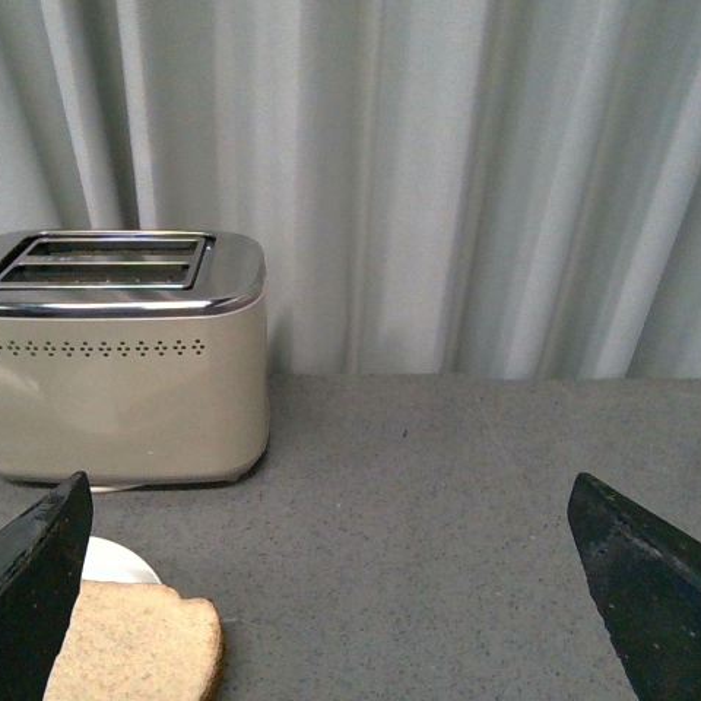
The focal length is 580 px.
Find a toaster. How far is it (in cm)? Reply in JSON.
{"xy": [105, 349], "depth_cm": 41.9}
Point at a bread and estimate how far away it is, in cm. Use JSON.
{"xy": [142, 641], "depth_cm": 34.9}
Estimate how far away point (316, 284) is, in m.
0.622
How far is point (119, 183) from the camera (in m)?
0.589
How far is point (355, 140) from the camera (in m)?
0.566
